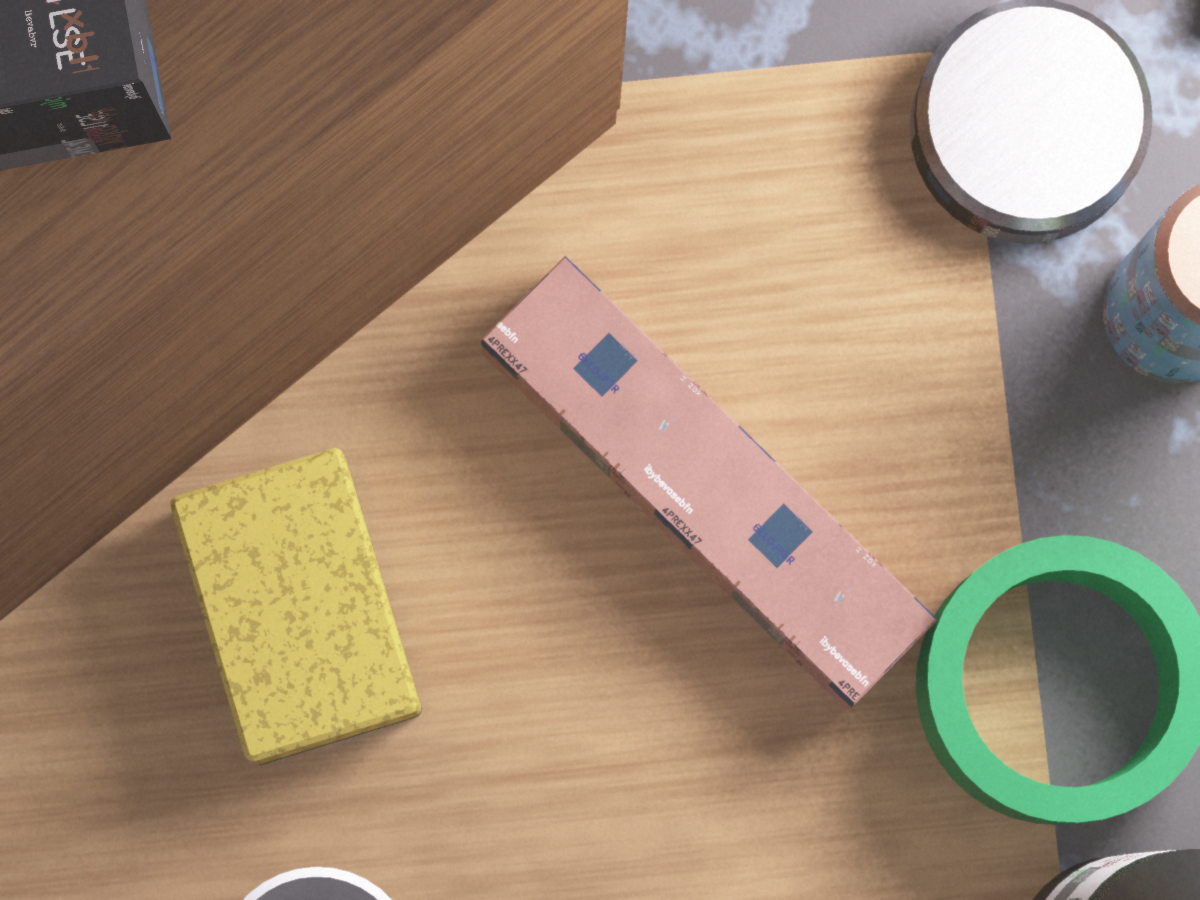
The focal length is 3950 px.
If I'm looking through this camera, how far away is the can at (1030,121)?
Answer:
Approx. 4.6 ft
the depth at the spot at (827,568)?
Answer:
Approx. 4.6 ft
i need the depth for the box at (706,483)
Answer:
Approx. 4.6 ft
